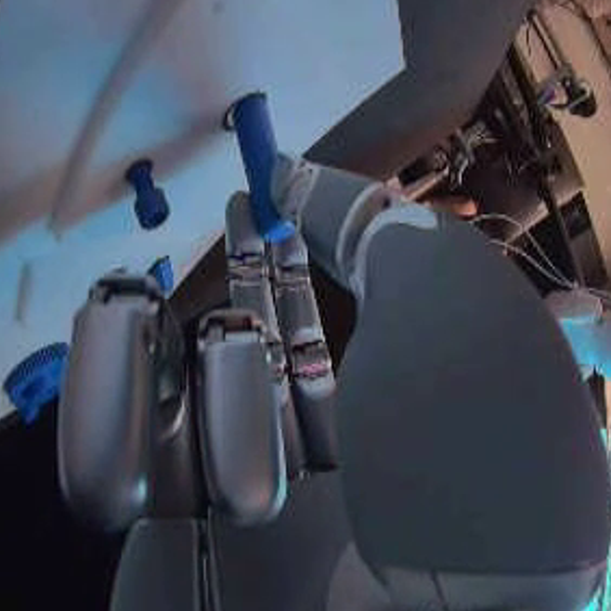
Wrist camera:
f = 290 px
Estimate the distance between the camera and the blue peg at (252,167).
11.7 centimeters

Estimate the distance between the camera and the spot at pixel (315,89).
14.6 centimeters

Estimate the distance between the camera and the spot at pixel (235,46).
8.9 centimeters

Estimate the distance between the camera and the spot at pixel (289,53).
10.9 centimeters

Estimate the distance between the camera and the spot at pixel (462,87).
29.0 centimeters

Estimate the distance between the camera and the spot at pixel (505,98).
40.3 centimeters

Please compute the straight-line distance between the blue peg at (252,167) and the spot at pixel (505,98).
54.8 centimeters

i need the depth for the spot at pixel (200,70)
8.7 centimeters

